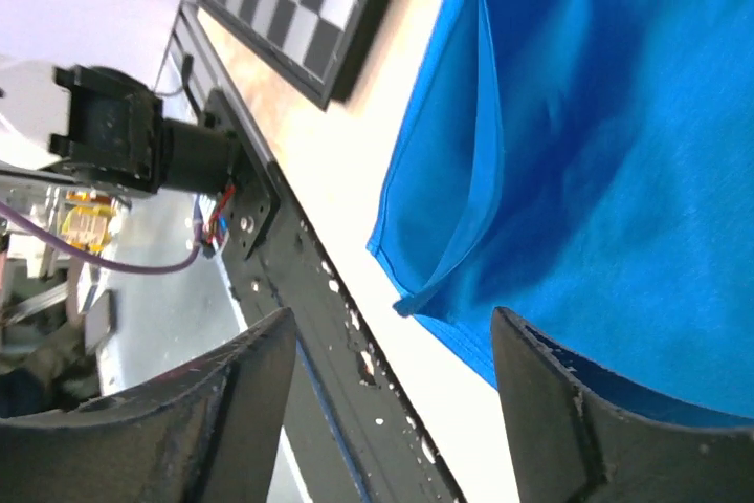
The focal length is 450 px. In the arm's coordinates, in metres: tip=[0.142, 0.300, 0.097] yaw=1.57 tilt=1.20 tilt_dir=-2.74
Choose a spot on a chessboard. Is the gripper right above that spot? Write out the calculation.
Chessboard: pixel (308, 36)
Going straight down, the gripper lands at: (524, 320)
Error right in the picture ≈ -0.146 m
Error up in the picture ≈ 0.201 m
Picture right, in the arm's axes = (cos(yaw), sin(yaw)) = (cos(1.57), sin(1.57)) = (0.001, 1.000)
Picture up, in the arm's axes = (-sin(yaw), cos(yaw)) = (-1.000, 0.001)
Move = error right × picture right + error up × picture up = -0.146 × (0.001, 1.000) + 0.201 × (-1.000, 0.001) = (-0.201, -0.146) m
Target = tip + move = (0.142, 0.300) + (-0.201, -0.146) = (-0.059, 0.154) m
Distance to move = √((-0.201)² + (-0.146)²) = 0.248 m
Lined up (within 0.02 m)? 0.248 ≥ 0.02, so no
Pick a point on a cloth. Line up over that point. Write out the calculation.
Cloth: pixel (616, 186)
Going straight down, the gripper lands at: (524, 320)
Error right in the picture ≈ 0.046 m
Error up in the picture ≈ 0.054 m
Picture right, in the arm's axes = (cos(yaw), sin(yaw)) = (cos(1.57), sin(1.57)) = (0.001, 1.000)
Picture up, in the arm's axes = (-sin(yaw), cos(yaw)) = (-1.000, 0.001)
Move = error right × picture right + error up × picture up = 0.046 × (0.001, 1.000) + 0.054 × (-1.000, 0.001) = (-0.054, 0.046) m
Target = tip + move = (0.142, 0.300) + (-0.054, 0.046) = (0.088, 0.346) m
Distance to move = √((-0.054)² + 0.046²) = 0.071 m
Lined up already (within 0.02 m)? 0.071 ≥ 0.02, so no
